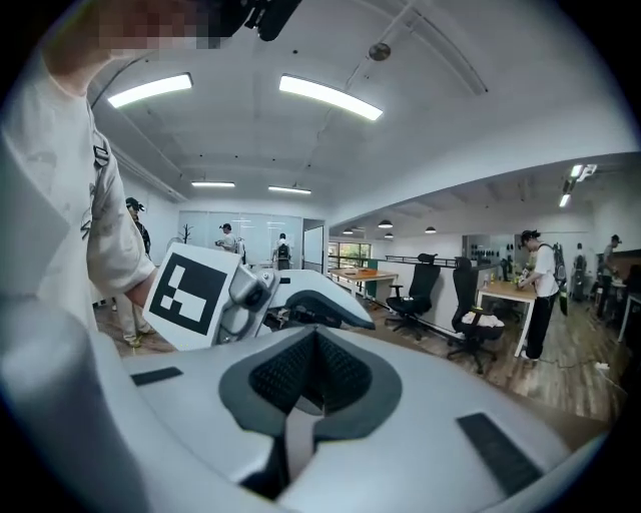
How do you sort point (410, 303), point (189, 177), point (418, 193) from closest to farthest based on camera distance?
point (410, 303), point (418, 193), point (189, 177)

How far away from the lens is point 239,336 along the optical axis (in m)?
0.112

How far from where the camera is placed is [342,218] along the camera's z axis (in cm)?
484.0

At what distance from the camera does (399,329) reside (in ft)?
6.525

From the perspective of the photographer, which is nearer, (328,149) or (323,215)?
(328,149)

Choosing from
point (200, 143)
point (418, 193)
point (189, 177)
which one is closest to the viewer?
point (418, 193)

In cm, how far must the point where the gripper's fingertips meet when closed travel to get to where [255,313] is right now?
5.3

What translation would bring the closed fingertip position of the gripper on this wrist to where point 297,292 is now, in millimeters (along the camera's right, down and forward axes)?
(-13, -15, 39)

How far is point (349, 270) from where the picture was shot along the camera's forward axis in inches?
115.75

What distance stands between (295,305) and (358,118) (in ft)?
11.305

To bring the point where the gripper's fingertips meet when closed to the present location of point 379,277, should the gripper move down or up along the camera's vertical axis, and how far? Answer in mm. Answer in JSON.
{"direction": "down", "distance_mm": 348}

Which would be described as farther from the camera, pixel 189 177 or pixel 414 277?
pixel 189 177

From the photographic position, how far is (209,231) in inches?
171.60

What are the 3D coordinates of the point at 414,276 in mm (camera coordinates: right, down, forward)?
(1519, 360, 2150)

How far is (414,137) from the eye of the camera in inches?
81.63

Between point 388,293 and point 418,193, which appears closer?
point 418,193

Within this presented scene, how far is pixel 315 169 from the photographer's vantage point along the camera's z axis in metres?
4.237

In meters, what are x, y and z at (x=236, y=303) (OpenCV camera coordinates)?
(-0.066, 0.040, 0.111)

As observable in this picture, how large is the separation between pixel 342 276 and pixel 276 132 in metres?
3.304

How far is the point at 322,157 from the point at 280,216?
2.391 metres

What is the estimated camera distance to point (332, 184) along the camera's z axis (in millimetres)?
5128

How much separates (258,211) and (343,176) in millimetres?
3046

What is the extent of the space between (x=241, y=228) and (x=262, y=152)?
8.193 feet

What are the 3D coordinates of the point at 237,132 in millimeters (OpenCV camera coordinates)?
(-1777, -2672, 2588)

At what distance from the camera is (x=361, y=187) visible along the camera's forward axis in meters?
3.802

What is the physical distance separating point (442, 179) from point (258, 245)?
5.059m

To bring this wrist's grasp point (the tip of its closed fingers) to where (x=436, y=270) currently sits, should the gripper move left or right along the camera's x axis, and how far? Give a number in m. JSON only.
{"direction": "right", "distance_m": 1.618}
